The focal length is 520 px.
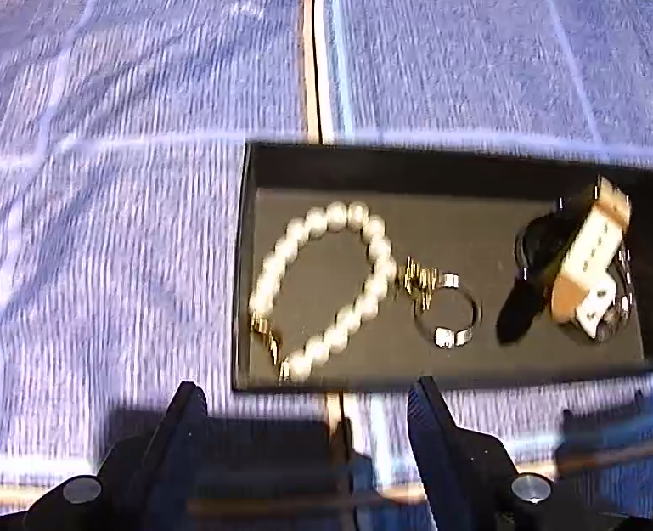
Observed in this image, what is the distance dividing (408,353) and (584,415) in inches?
3.62

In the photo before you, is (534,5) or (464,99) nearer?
(464,99)

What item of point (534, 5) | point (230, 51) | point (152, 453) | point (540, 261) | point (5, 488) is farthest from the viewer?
point (534, 5)

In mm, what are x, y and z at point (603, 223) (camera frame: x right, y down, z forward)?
(111, -16, 187)

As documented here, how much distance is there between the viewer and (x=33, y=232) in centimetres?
21.9

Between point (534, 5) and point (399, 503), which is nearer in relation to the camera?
point (399, 503)

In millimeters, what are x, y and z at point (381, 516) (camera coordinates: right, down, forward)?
(23, 102, 193)

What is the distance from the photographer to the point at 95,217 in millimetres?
225

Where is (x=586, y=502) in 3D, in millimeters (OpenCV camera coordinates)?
(119, 108, 200)

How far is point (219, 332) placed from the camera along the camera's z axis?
216 mm

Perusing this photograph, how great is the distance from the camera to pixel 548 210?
0.254 metres

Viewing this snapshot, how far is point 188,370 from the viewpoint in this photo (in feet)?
0.679

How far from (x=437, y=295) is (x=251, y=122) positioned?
0.413 feet

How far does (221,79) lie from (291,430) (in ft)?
0.599

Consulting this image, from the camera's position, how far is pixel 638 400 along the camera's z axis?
0.221 m

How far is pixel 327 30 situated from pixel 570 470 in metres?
0.268

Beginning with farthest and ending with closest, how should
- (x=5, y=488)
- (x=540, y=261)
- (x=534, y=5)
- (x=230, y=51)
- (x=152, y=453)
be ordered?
(x=534, y=5) → (x=230, y=51) → (x=540, y=261) → (x=5, y=488) → (x=152, y=453)

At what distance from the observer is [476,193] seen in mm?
245

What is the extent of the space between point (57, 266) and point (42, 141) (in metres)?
0.073

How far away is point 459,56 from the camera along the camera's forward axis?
287 mm

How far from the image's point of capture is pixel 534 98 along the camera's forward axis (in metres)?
0.282

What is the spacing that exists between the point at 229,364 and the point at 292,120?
5.08 inches
